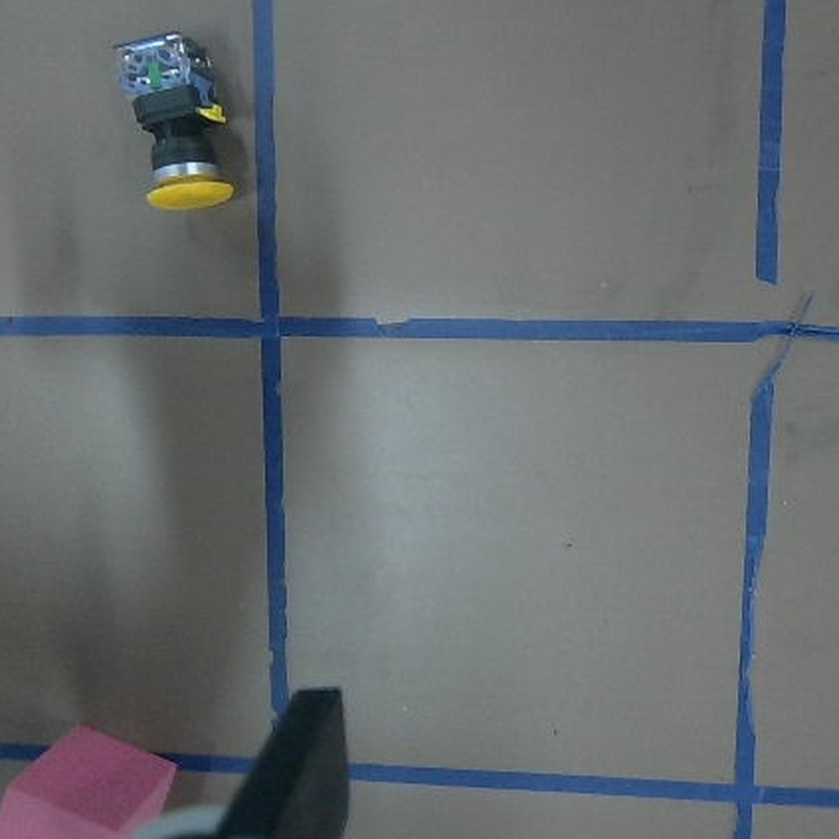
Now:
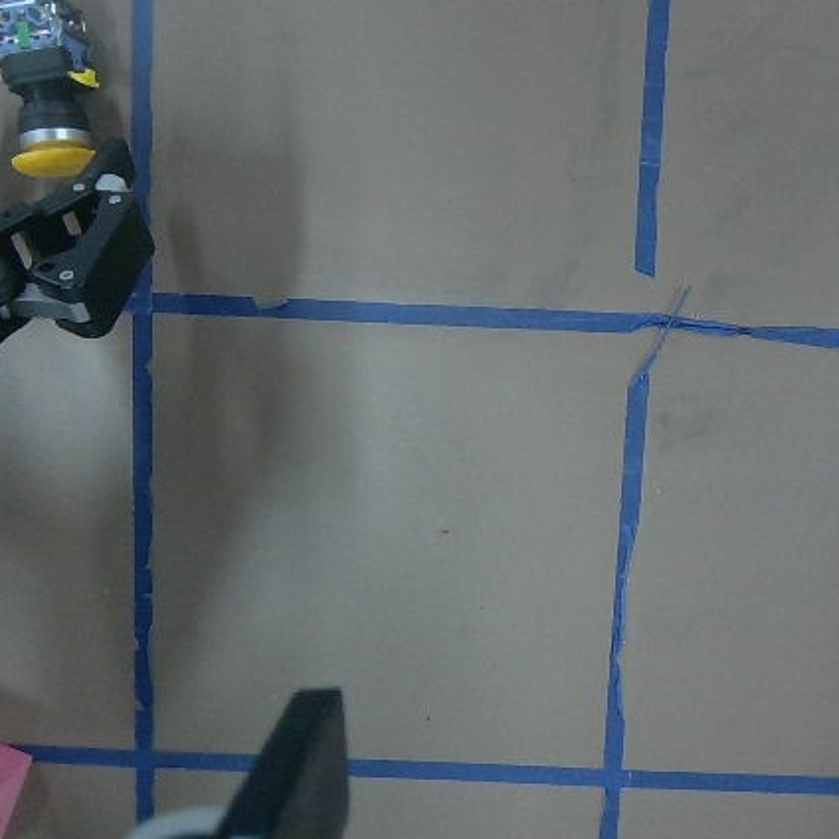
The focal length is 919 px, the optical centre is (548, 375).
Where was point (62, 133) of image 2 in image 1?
[192, 167]
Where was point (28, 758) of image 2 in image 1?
[174, 767]
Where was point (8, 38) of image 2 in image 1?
[141, 79]
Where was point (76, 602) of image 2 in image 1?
[215, 617]
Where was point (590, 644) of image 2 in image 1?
[718, 658]
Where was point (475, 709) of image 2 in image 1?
[603, 723]
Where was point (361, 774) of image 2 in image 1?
[486, 785]
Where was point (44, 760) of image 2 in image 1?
[189, 769]
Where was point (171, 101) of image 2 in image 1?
[292, 131]
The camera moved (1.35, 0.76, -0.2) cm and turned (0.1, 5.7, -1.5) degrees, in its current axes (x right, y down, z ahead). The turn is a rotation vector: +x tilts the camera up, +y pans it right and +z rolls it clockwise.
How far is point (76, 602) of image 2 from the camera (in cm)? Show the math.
In image 1: (215, 617)
Lens distortion: small
Without the rotation = (215, 617) rotated by (-0.1, -5.7, 1.5) degrees = (101, 619)
Shift in x = 101 - 76 = 25 px
Pixels from centre = 101 - 548 = -447 px
Depth = (focal length * move right - pixels from centre * move ahead) / shift = (919 * 1.35 - (-447) * (-0.2)) / 25 = (1240.65 - 89.4) / 25 = 1151.25 / 25 = 46.0 cm
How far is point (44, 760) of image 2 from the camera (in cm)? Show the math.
In image 1: (189, 769)
Lens distortion: small
Without the rotation = (189, 769) rotated by (-0.1, -5.7, 1.5) degrees = (68, 778)
Shift in x = 68 - 44 = 24 px
Pixels from centre = 68 - 548 = -480 px
Depth = (focal length * move right - pixels from centre * move ahead) / shift = (919 * 1.35 - (-480) * (-0.2)) / 24 = (1240.65 - 96) / 24 = 1144.65 / 24 = 47.7 cm
